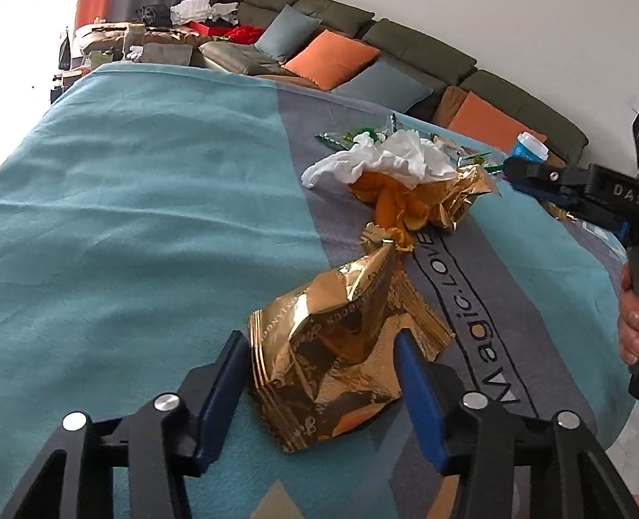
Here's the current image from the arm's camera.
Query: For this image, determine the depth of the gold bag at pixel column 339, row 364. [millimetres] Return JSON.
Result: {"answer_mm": 122}
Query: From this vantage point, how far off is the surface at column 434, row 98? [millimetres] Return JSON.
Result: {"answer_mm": 1555}
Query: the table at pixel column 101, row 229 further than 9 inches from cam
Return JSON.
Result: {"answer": false}
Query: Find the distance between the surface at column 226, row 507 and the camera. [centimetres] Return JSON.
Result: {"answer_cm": 8.0}
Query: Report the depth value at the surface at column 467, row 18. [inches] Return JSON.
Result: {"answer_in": 57.9}
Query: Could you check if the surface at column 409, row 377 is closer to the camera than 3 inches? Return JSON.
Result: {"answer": false}
